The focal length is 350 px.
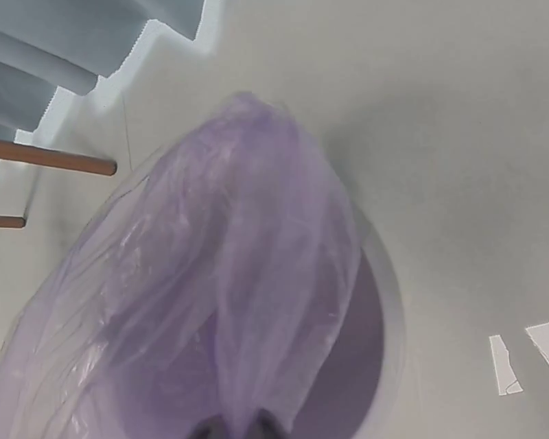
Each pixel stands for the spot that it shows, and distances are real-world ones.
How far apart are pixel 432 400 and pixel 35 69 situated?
74.8cm

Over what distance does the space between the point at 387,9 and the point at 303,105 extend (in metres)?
0.171

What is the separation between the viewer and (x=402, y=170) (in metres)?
0.401

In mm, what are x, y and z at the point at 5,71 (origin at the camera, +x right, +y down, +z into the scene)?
(-502, -290, 535)

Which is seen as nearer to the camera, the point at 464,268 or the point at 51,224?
the point at 464,268

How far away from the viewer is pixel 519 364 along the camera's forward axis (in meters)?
0.325

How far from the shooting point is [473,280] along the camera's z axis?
0.357m

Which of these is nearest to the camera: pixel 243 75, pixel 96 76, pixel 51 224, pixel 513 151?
pixel 513 151

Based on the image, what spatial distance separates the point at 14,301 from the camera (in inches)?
28.67

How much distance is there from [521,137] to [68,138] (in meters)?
0.781

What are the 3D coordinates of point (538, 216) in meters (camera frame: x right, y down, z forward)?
(0.282, -0.006, 0.334)

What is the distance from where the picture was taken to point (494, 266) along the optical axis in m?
0.349

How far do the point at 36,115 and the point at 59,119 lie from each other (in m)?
0.053

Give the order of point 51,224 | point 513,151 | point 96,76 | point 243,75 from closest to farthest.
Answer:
point 513,151 < point 243,75 < point 96,76 < point 51,224

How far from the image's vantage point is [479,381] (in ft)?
1.118

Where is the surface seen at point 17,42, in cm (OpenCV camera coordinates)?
(-38.8, -27.9, 43.2)

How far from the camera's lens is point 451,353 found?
1.172 ft

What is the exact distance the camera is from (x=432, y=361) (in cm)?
36.5

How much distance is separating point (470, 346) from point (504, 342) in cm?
3.8

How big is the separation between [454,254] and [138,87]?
1.859ft

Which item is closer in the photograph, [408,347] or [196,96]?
[408,347]

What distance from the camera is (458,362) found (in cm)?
35.3

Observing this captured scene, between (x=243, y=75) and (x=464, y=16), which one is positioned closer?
(x=464, y=16)
